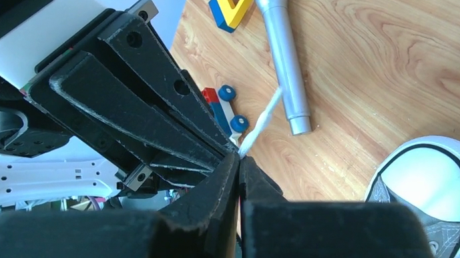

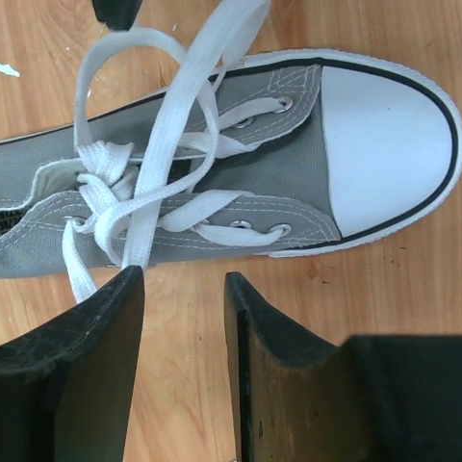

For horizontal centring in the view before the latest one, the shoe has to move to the left.
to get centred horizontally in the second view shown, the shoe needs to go left.
